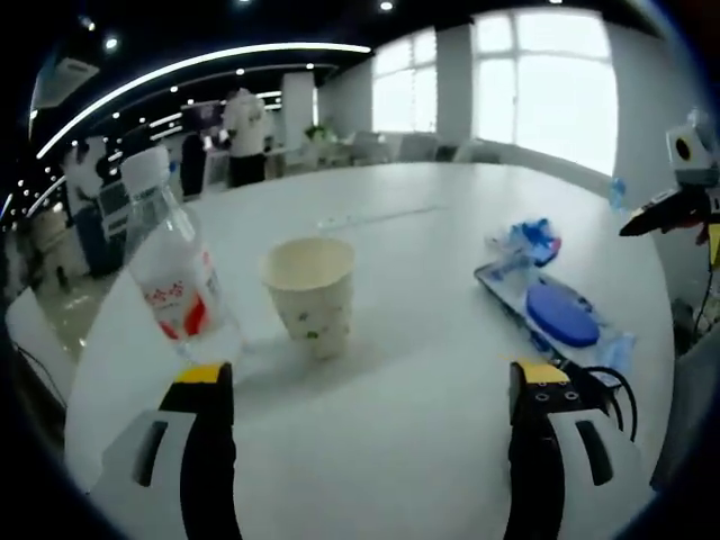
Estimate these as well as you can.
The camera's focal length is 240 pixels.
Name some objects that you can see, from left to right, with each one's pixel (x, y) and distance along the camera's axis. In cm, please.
1. paper cup: [308, 281]; 18.1 cm
2. green potted plant: [314, 133]; 290.9 cm
3. gray chair: [366, 147]; 269.8 cm
4. gray chair: [414, 146]; 223.9 cm
5. gray chair: [471, 151]; 134.0 cm
6. blue plastic wrapper: [538, 240]; 33.9 cm
7. blue oval object: [552, 308]; 20.0 cm

